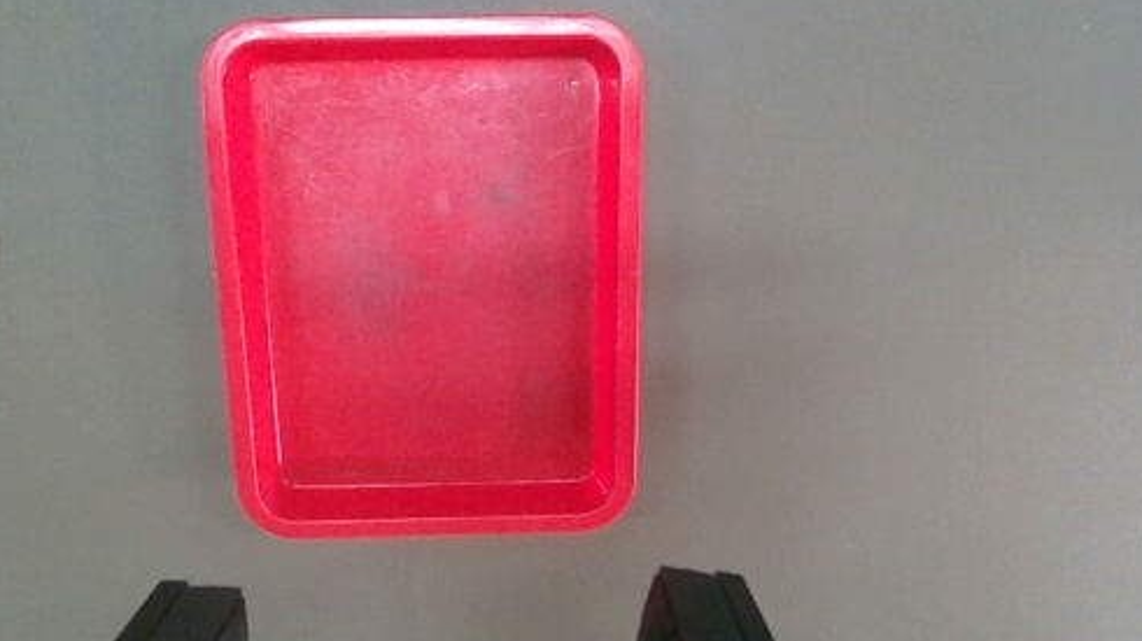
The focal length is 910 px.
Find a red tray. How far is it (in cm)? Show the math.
Location: (434, 271)
Edge pixels: (421, 20), (430, 535)
Size in pixels = sqrt((430 - 421)^2 + (535 - 20)^2) = 515 px
Real size ≈ 33.3 cm
Distance from the camera = focal length * real size / size in pixels = 910 * 33.3 / 515 = 58.8 cm
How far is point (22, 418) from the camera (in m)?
0.614
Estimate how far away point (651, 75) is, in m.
0.569
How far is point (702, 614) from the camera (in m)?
0.200
